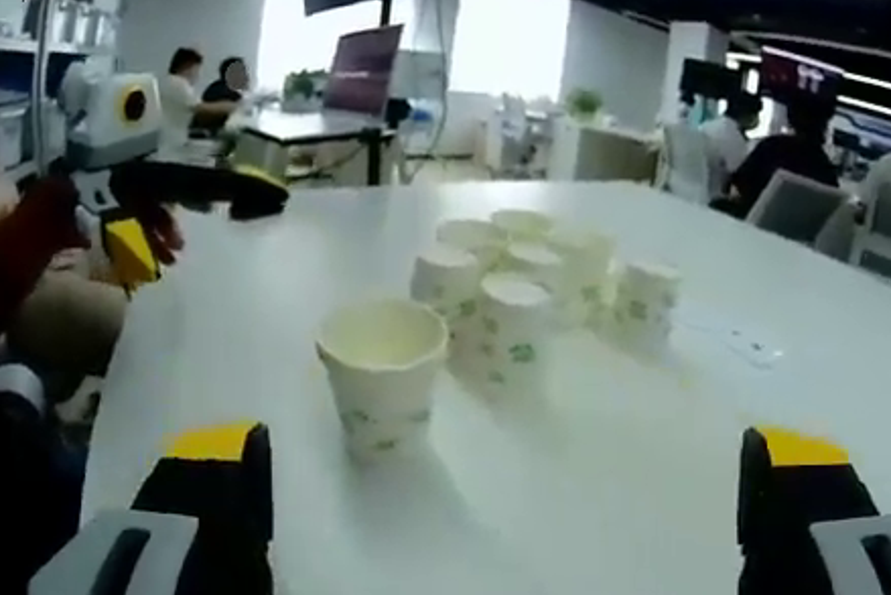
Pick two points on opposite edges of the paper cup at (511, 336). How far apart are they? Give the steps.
Physical size ≈ 5.1 cm
Edge pixels: (479, 332), (549, 342)
Size in pixels = √((549 − 479)² + (342 − 332)²) = 71 px
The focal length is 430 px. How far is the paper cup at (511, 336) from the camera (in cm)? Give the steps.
Depth = focal length × physical size / size in pixels = 430 × 5.1 / 71 = 30.9 cm
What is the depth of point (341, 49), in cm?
107.6
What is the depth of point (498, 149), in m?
4.943
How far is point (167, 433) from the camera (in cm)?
20.6
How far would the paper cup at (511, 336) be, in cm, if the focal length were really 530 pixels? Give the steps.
Depth = focal length × physical size / size in pixels = 530 × 5.1 / 71 = 38.1 cm
